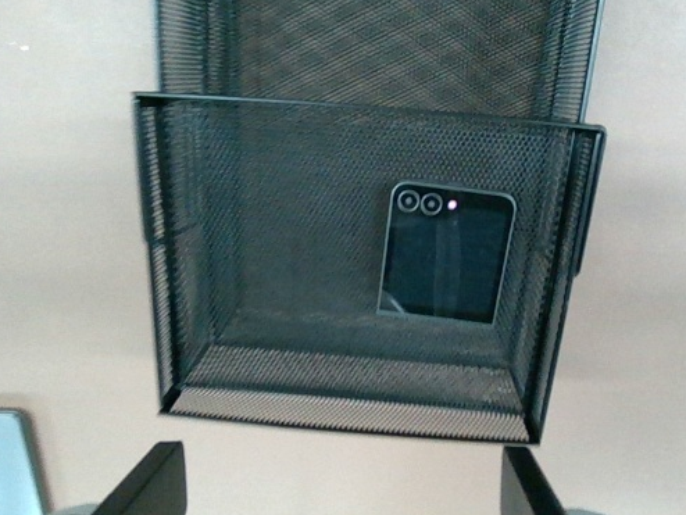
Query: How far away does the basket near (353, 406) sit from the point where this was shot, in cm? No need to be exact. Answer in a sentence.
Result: In this image, the depth of the basket near (353, 406) is roughly 36 centimetres.
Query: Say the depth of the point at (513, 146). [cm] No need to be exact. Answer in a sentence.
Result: In this image, the depth of the point at (513, 146) is roughly 30 centimetres.
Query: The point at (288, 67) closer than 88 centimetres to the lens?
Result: Yes.
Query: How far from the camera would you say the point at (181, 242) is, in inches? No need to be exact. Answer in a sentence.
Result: The camera is separated from the point at (181, 242) by 14 inches.
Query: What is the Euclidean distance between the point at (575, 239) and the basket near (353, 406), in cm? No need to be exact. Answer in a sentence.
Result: The actual distance between the point at (575, 239) and the basket near (353, 406) is close to 18 centimetres.
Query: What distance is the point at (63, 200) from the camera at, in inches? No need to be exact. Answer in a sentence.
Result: The camera is separated from the point at (63, 200) by 19 inches.
